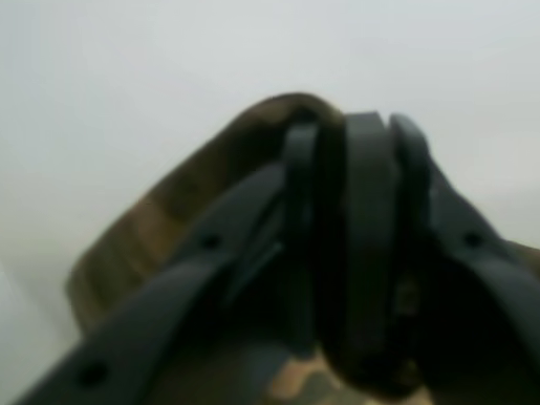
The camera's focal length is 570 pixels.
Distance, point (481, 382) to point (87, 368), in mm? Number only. 51
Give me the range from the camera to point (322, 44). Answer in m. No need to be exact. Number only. 0.51
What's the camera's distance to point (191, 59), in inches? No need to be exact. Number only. 21
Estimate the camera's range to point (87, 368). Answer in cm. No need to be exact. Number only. 7
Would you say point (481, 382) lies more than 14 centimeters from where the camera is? Nope
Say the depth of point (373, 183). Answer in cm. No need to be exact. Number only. 9
